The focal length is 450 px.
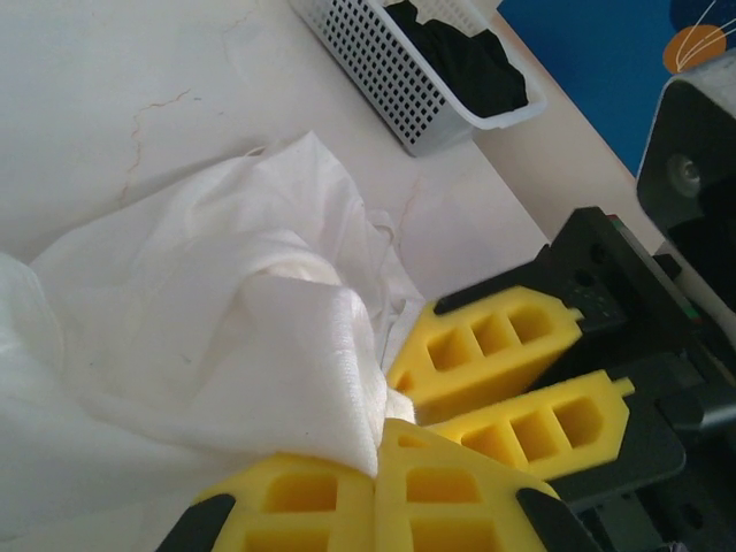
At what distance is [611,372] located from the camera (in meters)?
0.110

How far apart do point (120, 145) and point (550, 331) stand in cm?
34.6

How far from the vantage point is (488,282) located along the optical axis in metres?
0.131

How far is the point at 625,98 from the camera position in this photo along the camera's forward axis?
59.1cm

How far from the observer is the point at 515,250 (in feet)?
1.940

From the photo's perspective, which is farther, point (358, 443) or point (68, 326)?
point (68, 326)

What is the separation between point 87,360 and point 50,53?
0.855 ft

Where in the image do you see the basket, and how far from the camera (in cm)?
(391,75), 50.9 cm

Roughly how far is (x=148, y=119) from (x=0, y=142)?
10.5 cm

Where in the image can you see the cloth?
(207,334)

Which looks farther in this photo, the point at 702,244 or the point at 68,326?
the point at 68,326

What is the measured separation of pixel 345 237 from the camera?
0.399m

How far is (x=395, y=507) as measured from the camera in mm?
60

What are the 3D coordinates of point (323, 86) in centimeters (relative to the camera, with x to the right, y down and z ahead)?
(-5.3, -22.3, 53.3)

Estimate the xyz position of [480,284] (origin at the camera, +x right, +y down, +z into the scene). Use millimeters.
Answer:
(32, 3, 131)

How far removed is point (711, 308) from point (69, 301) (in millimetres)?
298

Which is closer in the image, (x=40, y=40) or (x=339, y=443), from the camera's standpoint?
(x=339, y=443)

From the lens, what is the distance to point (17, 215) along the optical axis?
0.914 feet

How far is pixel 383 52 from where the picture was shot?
0.501 m
